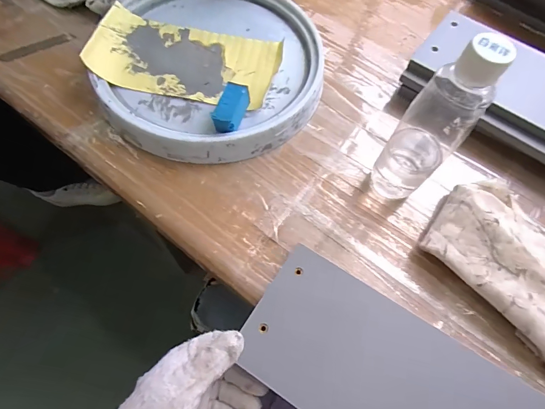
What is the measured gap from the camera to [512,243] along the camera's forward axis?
337 millimetres

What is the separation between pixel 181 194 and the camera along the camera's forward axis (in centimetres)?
37.6

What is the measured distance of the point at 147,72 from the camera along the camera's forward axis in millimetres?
425

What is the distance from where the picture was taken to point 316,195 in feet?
1.285

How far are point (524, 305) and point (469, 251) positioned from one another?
0.066 meters

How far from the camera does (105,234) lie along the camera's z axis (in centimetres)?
110.9

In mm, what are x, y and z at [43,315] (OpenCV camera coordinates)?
(-711, 343, 1044)

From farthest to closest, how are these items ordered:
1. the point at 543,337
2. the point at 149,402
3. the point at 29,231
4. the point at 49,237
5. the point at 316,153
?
the point at 29,231, the point at 49,237, the point at 316,153, the point at 543,337, the point at 149,402

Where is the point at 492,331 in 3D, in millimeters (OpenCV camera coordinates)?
(220, 127, 337)

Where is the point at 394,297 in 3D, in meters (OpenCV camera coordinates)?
(0.125, 0.095, 0.344)

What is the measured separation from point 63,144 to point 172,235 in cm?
17.6

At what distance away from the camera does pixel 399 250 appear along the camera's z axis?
369 millimetres

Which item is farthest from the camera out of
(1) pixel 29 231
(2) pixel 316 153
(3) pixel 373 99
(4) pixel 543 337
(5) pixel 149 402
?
(1) pixel 29 231

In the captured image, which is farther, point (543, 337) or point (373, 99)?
point (373, 99)

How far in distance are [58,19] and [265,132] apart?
37.4cm

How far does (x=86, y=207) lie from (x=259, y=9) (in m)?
0.833

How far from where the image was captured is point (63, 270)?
41.73 inches

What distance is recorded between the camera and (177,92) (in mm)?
416

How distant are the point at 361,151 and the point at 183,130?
0.720ft

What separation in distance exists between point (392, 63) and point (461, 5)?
214 millimetres

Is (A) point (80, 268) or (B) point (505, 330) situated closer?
(B) point (505, 330)

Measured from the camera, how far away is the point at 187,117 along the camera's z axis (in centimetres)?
40.0

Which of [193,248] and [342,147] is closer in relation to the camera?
[193,248]
